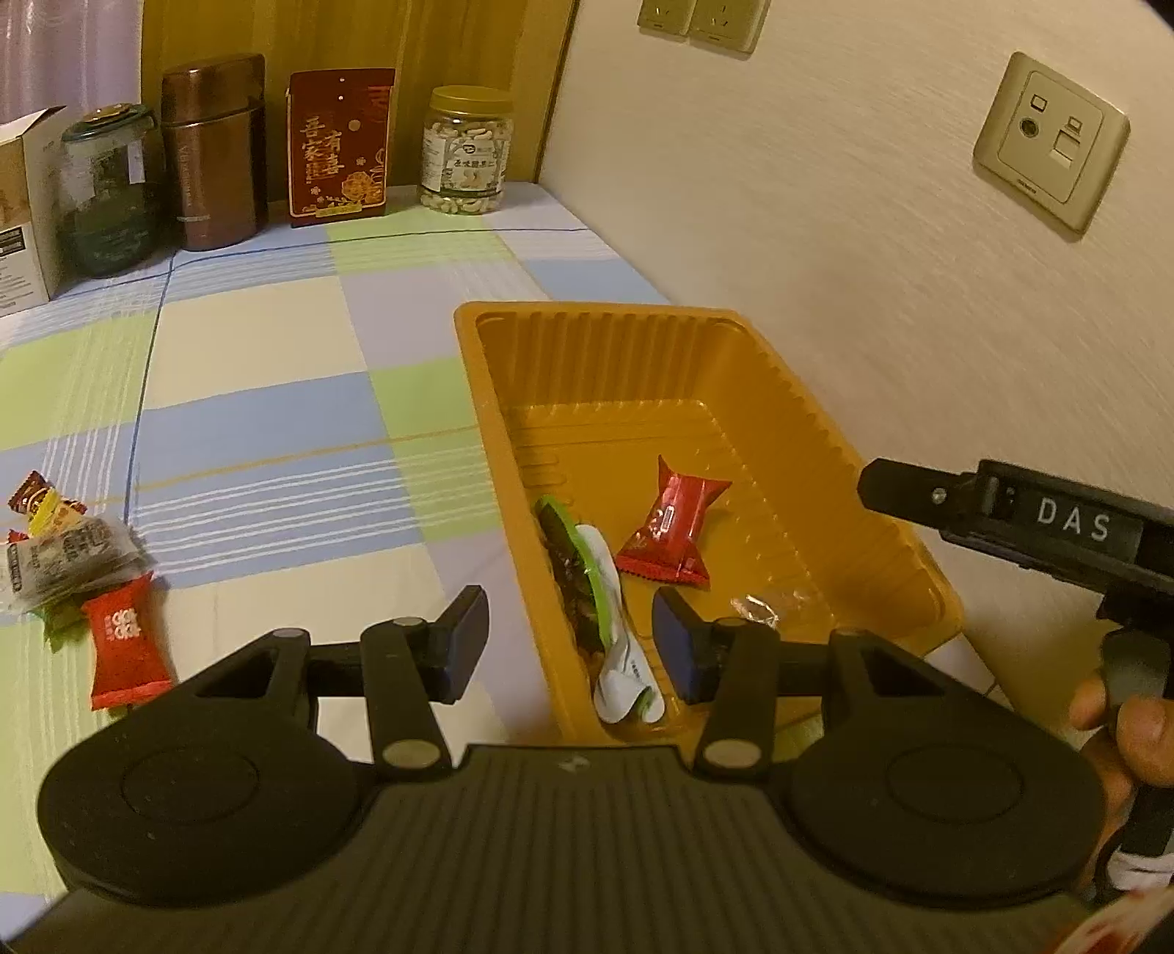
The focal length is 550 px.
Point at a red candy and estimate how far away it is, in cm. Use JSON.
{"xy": [662, 551], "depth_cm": 28.3}
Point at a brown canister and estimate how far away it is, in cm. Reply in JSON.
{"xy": [213, 100], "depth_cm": 34.5}
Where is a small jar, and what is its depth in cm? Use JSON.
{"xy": [467, 124], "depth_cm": 49.9}
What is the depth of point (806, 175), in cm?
34.8
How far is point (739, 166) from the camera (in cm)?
40.3
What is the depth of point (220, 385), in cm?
32.6
